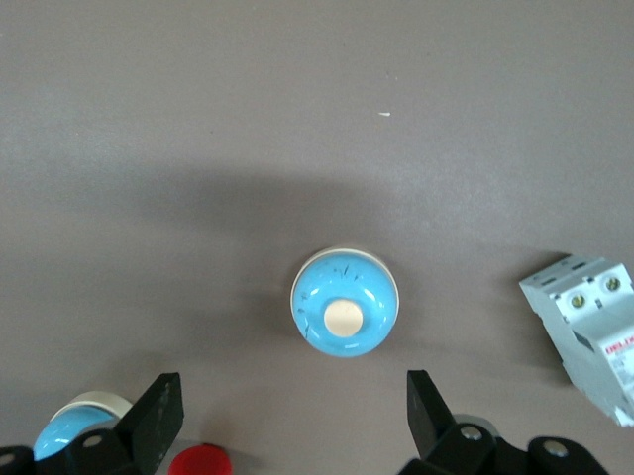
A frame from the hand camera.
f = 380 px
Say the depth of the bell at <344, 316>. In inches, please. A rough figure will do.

approx. 8 inches

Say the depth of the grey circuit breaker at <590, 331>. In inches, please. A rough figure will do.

approx. 7 inches

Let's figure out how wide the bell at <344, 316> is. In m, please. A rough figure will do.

approx. 0.06 meters

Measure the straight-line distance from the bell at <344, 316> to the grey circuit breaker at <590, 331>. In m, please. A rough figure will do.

approx. 0.11 meters

